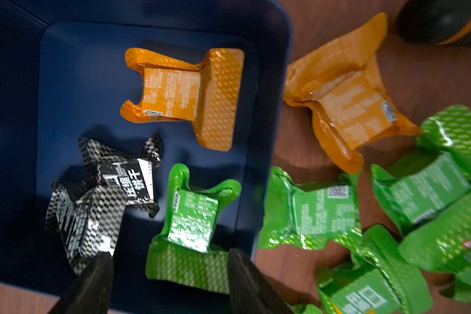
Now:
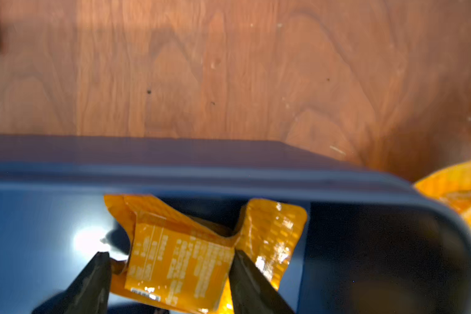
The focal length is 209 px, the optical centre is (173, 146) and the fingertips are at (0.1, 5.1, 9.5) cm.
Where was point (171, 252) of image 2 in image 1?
[165, 82]
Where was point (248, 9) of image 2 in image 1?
out of view
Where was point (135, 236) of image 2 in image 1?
[144, 76]
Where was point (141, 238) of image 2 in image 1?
[148, 77]
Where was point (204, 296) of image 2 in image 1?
[186, 106]
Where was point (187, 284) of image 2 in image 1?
[176, 100]
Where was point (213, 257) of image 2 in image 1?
[189, 80]
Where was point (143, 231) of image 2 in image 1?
[149, 72]
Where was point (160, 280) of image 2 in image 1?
[161, 101]
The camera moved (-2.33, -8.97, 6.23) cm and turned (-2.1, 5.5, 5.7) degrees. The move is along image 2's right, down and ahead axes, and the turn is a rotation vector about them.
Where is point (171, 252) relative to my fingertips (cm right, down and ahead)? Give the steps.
In image 1: (165, 82)
Lens distortion: small, but non-square pixels can throw off triangulation
Estimated depth ≈ 8.0 cm
Right of the camera ≈ -0.1 cm
Down from the camera ≈ 3.8 cm
Offset = (right, down, depth) - fingertips = (-0.1, 3.8, 8.0) - (0.1, 5.1, 9.5) = (-0.2, -1.3, -1.5) cm
Is that point where the fingertips would close? no
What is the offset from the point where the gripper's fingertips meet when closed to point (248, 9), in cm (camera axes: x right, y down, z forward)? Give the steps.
In image 1: out of view, so can't triangulate
Estimated depth ≈ 9.4 cm
Right of the camera ≈ 3.4 cm
Down from the camera ≈ -5.8 cm
Offset = (right, down, depth) - fingertips = (3.4, -5.8, 9.4) - (0.1, 5.1, 9.5) = (3.3, -10.9, -0.1) cm
Is that point where the fingertips would close? no
